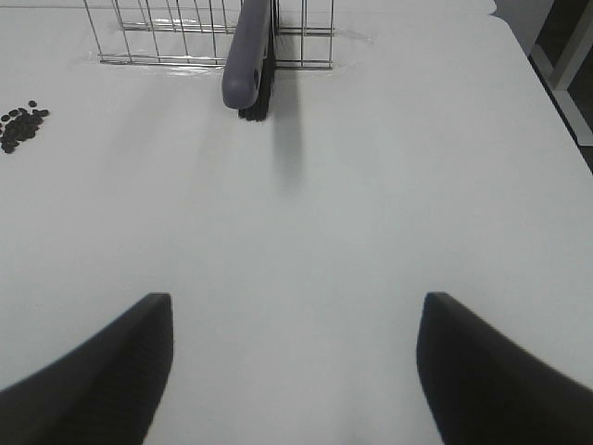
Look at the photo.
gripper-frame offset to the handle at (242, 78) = 4 centimetres to the left, 4 centimetres up, 27 centimetres forward
